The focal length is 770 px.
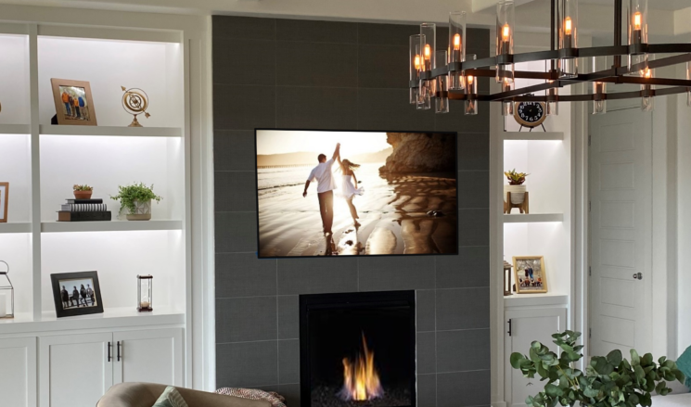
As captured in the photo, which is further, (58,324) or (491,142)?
(491,142)

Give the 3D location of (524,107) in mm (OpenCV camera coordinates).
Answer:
(1115, -601, 4924)

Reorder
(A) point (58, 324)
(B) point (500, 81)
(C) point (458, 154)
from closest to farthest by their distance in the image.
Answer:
(B) point (500, 81) → (A) point (58, 324) → (C) point (458, 154)

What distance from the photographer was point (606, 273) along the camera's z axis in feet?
19.3

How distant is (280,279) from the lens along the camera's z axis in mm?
4601

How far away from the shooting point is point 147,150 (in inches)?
186

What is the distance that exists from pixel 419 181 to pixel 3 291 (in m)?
2.57

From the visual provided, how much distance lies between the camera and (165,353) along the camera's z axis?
444cm

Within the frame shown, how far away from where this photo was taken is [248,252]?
4529 mm

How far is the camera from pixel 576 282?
531cm

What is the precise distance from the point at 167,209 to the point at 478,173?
198 centimetres

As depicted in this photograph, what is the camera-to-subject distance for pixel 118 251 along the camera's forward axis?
15.4 feet

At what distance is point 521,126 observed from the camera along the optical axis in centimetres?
539

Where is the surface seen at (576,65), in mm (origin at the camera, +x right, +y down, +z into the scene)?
(714, -428, 2458)

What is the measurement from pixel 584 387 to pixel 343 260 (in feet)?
6.96

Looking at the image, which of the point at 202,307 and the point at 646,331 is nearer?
the point at 202,307

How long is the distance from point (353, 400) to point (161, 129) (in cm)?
203

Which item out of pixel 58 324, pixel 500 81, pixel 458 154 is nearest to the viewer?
pixel 500 81

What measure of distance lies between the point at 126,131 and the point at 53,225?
68 centimetres

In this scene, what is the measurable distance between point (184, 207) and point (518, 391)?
2576mm

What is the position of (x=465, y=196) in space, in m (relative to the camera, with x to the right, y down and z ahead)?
(0.76, -0.05, 4.99)

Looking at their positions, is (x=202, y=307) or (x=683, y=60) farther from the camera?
(x=202, y=307)

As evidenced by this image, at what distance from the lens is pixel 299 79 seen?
15.2 feet
